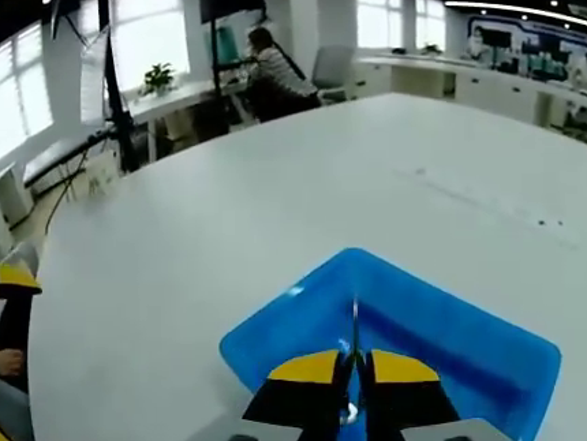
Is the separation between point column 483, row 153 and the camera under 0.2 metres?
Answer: Nope.
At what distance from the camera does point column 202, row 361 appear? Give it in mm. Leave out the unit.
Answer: 199
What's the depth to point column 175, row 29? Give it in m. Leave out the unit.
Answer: 3.385
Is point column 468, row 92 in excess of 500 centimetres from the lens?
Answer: Nope.
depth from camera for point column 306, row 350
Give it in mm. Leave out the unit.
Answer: 192
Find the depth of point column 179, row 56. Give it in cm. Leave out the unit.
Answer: 363.5
